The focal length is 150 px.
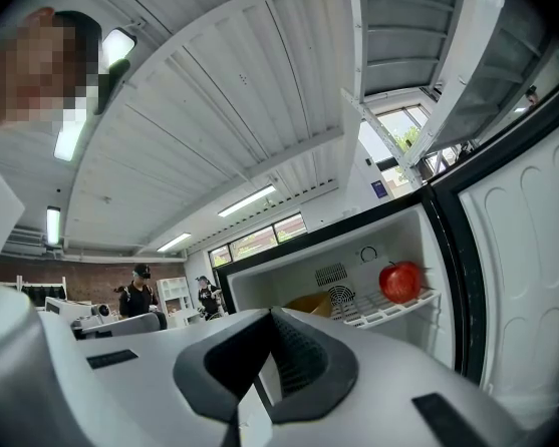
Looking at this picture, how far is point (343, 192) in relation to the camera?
12.042 feet

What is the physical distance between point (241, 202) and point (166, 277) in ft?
11.933

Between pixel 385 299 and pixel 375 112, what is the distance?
5239mm

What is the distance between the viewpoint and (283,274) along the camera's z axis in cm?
45.3

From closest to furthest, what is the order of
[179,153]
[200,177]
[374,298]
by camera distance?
[374,298], [179,153], [200,177]

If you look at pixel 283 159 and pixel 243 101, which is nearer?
pixel 243 101

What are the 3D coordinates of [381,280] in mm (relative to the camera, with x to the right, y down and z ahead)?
(198, 106, 251)

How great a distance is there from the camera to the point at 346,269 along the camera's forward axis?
1.308 ft

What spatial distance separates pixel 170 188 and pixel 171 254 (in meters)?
2.966

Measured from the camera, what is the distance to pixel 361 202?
348.5cm

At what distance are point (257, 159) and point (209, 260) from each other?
3.565 meters

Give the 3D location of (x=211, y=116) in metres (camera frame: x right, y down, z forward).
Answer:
(-0.719, -1.169, 1.373)

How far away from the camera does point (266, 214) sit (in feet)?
13.582

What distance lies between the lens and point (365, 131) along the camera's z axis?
12.265 ft

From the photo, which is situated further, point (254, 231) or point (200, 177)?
point (254, 231)

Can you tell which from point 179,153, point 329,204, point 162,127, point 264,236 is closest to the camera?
point 162,127

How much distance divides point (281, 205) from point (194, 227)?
7.654 feet

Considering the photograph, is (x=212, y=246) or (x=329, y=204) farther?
(x=212, y=246)

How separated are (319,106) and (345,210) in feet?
8.056

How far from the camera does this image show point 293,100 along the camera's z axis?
153.3 cm

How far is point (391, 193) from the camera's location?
330.8 cm

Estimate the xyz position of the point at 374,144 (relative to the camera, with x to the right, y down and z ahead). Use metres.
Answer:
(2.659, -2.213, 3.641)

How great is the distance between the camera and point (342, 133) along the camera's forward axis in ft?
6.772
